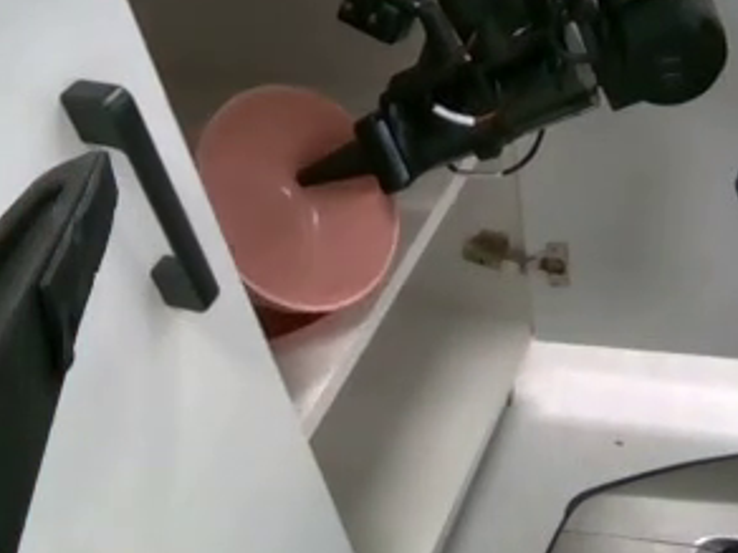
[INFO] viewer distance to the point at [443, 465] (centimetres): 79.0
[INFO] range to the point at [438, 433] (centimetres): 81.4
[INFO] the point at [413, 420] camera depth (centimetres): 82.5
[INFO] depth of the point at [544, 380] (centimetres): 98.6
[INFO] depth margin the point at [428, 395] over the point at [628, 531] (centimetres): 24.6
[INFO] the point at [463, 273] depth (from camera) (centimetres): 86.2
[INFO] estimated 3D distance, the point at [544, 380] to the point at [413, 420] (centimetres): 23.1
